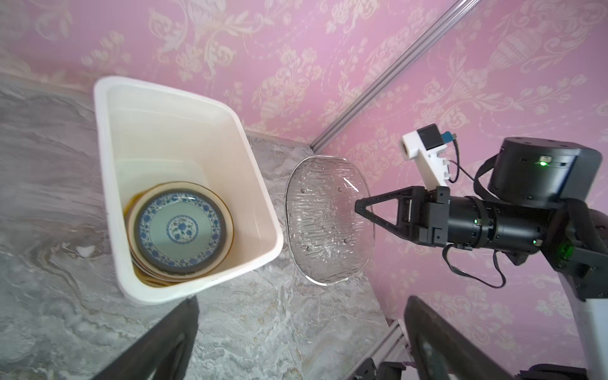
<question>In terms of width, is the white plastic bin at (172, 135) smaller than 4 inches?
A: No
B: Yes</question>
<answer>A</answer>
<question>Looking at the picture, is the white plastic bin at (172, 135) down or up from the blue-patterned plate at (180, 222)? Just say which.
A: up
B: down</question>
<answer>A</answer>
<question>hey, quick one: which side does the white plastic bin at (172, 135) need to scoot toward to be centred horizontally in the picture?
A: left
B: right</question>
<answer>B</answer>
